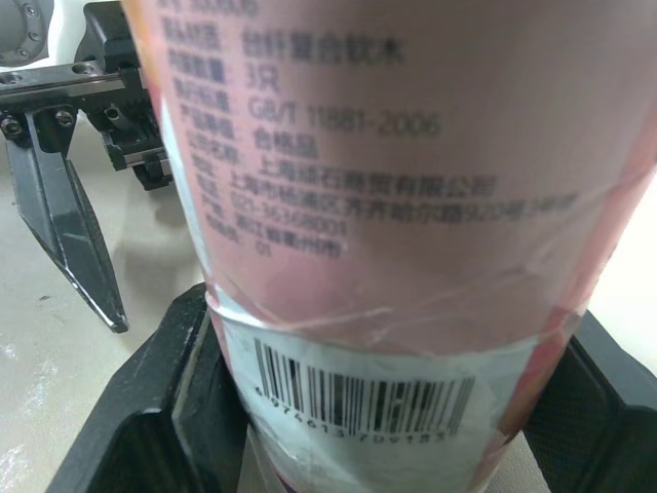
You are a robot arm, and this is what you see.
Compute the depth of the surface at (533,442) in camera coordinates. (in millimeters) That's 70 mm.
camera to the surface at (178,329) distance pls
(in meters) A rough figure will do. Around 0.06 m.
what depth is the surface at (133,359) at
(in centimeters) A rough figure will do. Roughly 6 cm.
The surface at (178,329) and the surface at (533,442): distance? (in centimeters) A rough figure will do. Best guess: 6 cm.
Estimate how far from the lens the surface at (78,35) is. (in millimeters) Roughly 130 mm.
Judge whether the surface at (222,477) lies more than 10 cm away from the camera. No.
